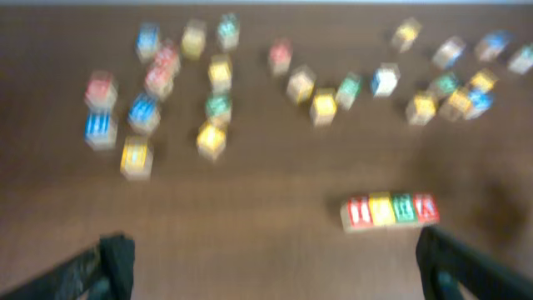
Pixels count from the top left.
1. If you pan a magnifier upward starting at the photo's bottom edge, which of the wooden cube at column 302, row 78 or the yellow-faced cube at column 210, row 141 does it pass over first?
The yellow-faced cube.
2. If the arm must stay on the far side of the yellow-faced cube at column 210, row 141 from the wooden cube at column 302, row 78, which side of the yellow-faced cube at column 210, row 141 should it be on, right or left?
Left.
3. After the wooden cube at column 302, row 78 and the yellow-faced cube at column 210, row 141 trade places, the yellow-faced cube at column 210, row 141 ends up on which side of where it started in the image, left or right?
Right.
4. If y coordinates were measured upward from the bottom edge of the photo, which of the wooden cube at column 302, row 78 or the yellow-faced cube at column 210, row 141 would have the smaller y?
The yellow-faced cube.
